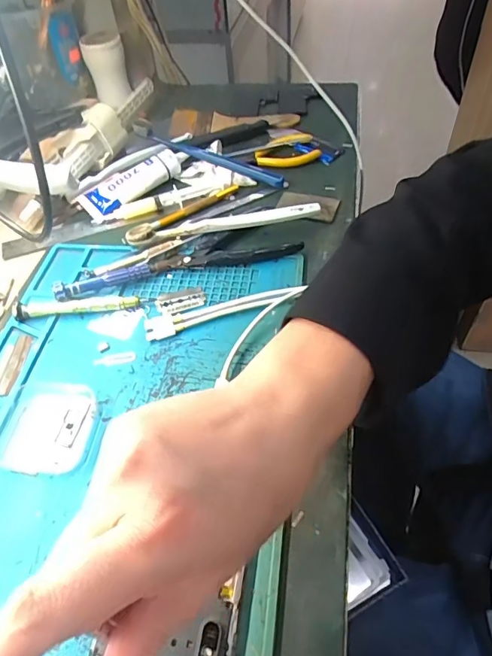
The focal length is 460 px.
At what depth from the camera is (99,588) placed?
0.136m

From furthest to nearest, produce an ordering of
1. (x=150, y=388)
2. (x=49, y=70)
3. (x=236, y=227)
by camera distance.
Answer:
(x=49, y=70) > (x=236, y=227) > (x=150, y=388)

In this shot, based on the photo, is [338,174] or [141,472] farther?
[338,174]

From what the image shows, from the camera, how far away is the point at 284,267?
412 millimetres

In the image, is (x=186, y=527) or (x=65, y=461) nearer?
(x=186, y=527)

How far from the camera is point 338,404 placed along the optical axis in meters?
0.206

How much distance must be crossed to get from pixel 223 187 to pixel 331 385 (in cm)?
35.0

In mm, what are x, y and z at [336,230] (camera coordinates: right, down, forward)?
(87, -93, 439)

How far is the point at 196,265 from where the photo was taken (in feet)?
1.369

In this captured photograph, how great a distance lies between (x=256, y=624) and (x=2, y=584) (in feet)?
0.490

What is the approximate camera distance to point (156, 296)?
1.345ft

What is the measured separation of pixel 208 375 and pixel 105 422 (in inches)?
3.20

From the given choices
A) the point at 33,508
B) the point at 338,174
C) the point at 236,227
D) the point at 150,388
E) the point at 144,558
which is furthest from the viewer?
the point at 338,174

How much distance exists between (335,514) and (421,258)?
0.161m

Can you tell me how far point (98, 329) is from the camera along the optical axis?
384 millimetres

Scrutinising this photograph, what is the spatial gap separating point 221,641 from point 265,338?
203mm

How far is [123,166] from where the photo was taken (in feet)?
1.707

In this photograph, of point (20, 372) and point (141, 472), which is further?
point (20, 372)

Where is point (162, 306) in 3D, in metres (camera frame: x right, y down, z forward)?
(-0.071, -0.018, 0.390)

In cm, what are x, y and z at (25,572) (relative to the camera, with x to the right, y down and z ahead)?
(-13.0, 14.4, 27.0)

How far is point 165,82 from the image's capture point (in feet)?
2.251

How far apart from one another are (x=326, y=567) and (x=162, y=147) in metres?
0.445

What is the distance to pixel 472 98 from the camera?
0.990 meters
